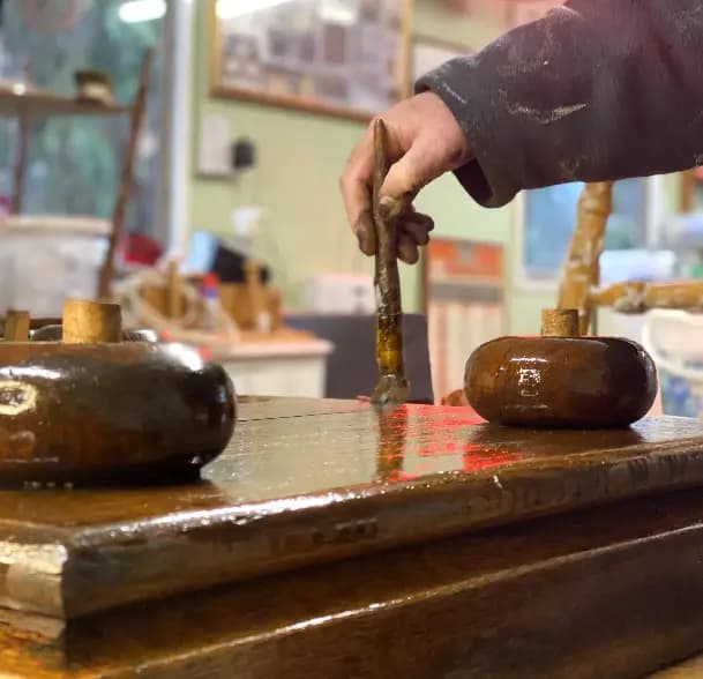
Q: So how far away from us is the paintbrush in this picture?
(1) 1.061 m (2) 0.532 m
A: 1
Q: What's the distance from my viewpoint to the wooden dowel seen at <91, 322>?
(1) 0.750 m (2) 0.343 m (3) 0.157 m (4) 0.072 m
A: 1
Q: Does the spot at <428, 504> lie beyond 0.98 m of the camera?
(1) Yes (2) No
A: 2
